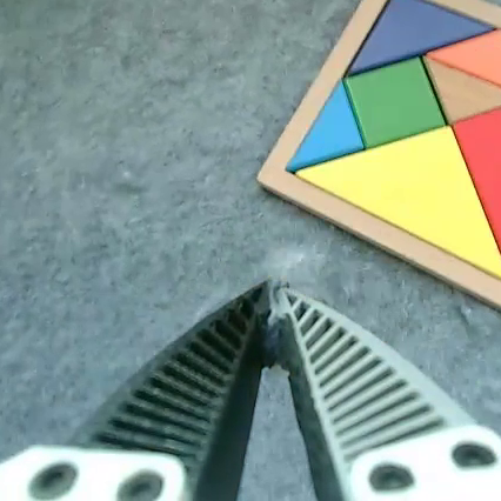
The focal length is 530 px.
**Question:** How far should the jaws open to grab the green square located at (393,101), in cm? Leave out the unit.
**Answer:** 3.5

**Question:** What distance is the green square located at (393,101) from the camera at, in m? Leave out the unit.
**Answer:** 0.230

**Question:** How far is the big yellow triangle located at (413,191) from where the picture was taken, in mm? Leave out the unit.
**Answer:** 218

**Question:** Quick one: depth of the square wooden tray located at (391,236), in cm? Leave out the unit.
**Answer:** 21.9

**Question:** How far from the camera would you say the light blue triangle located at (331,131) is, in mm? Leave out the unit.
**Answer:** 231

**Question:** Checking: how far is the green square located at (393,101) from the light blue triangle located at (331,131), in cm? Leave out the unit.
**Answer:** 3.0

